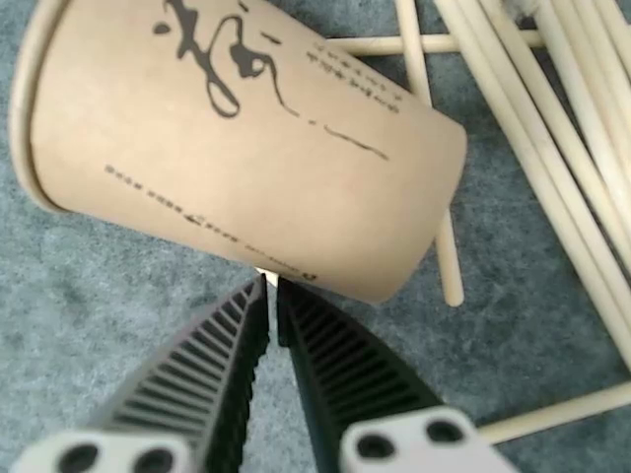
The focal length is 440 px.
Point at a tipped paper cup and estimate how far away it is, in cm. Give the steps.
Location: (238, 148)
Edge pixels: (17, 66), (455, 191)
Size in pixels = sqrt((455 - 17)^2 + (191 - 66)^2) = 455 px
Physical size: about 8.9 cm
Depth = focal length * physical size / size in pixels = 440 * 8.9 / 455 = 8.6 cm
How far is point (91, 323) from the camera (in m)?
0.149
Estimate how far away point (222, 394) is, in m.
0.087
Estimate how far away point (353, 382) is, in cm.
9.0
